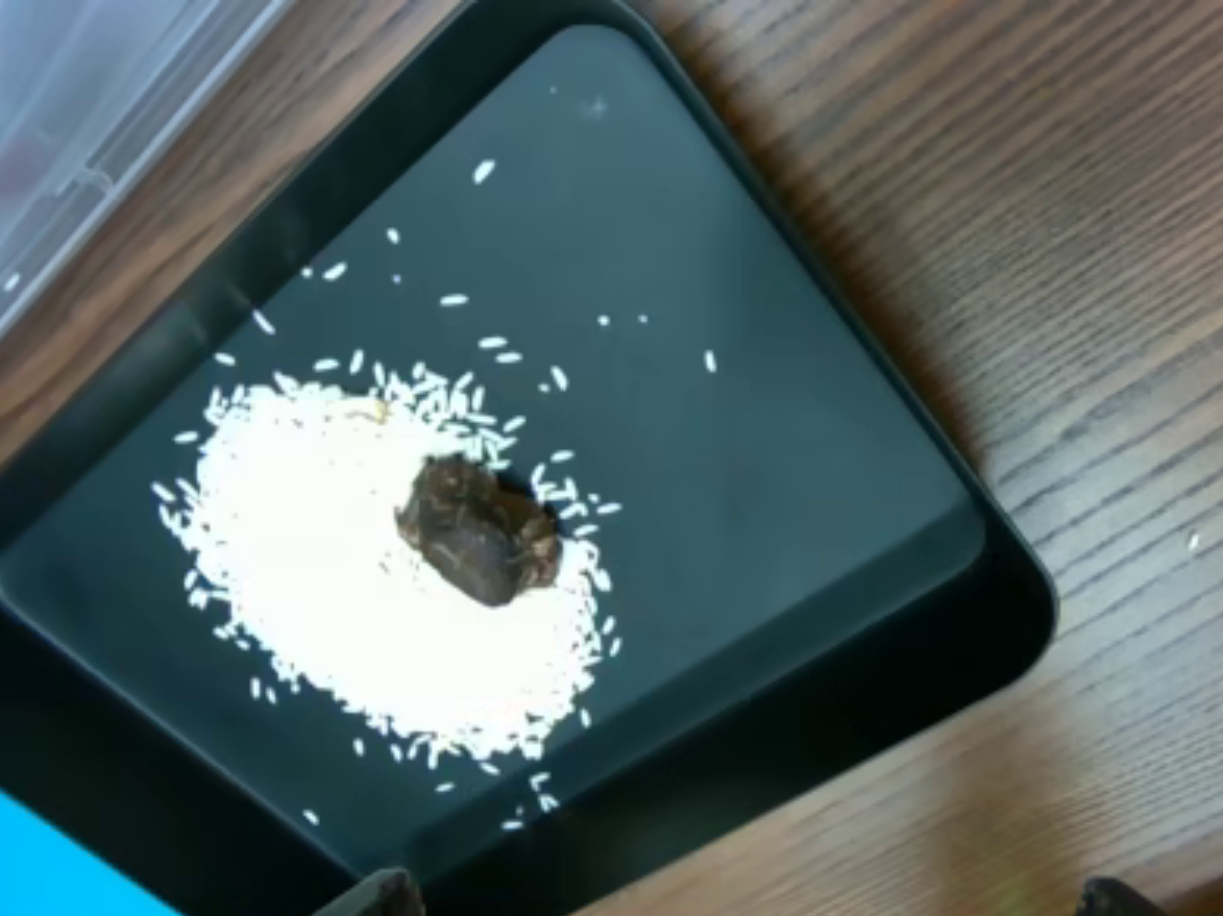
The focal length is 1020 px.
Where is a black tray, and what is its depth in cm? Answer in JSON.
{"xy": [830, 604], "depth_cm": 28.7}
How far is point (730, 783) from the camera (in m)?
0.30
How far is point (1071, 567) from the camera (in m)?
0.28
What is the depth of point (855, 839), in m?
0.34
